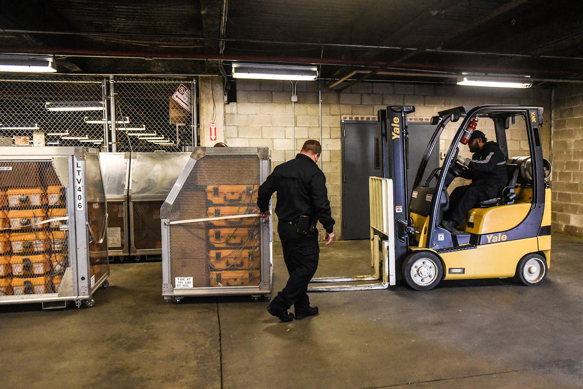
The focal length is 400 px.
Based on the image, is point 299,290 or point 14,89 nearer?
point 299,290

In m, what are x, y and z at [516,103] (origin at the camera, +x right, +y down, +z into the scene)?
(5.28, -2.14, 9.31)

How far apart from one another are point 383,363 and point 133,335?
242 cm

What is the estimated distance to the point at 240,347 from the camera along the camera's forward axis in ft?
11.9

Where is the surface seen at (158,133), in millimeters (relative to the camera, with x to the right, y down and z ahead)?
(-6650, -3044, 19766)

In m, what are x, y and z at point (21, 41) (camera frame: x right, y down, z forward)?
(-4.58, -2.60, 6.72)

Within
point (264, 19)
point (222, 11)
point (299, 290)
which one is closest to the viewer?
point (299, 290)

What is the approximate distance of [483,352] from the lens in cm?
348

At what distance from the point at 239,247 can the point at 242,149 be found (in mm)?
1158

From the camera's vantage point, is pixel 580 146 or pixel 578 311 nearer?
pixel 578 311

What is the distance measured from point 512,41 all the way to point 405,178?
165 inches

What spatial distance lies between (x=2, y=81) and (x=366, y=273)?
764cm

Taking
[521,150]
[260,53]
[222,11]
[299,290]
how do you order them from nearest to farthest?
1. [299,290]
2. [222,11]
3. [260,53]
4. [521,150]

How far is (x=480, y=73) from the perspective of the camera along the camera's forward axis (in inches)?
292

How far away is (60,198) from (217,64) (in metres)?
3.82

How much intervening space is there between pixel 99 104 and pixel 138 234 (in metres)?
3.03

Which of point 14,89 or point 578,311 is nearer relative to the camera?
point 578,311

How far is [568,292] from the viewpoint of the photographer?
513 cm

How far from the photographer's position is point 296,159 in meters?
4.21

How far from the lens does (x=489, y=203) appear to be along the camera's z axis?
5273mm

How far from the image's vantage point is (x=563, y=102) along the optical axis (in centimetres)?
927

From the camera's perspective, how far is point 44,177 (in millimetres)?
4441

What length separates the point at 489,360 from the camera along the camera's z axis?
3330 millimetres
